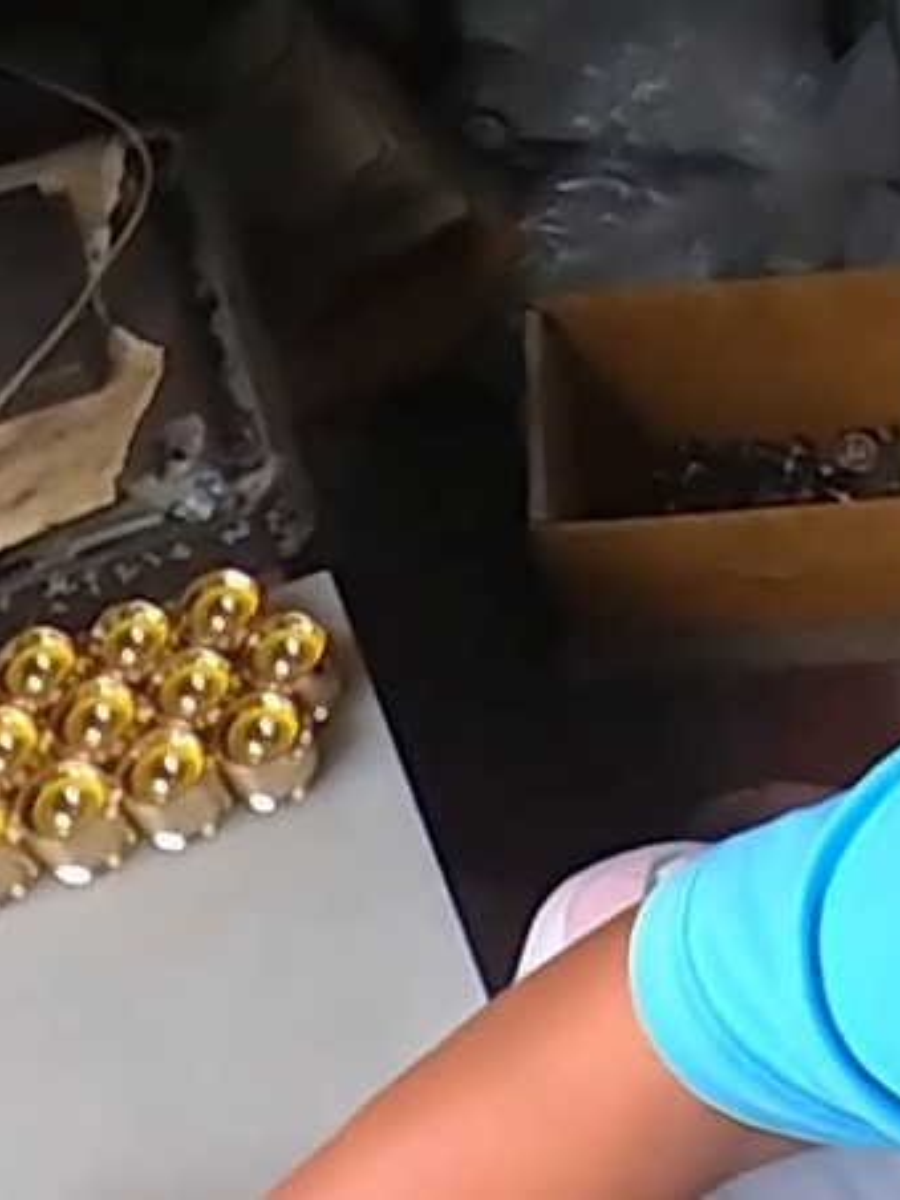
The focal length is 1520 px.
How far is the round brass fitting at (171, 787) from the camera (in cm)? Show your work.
Opposite edges: (150, 731), (203, 839)
True size ≈ 5.2 cm
Size in pixels = √((203 - 150)² + (839 - 731)²) = 120 px
Distance = focal length · true size / size in pixels = 1520 · 5.2 / 120 = 65.9 cm
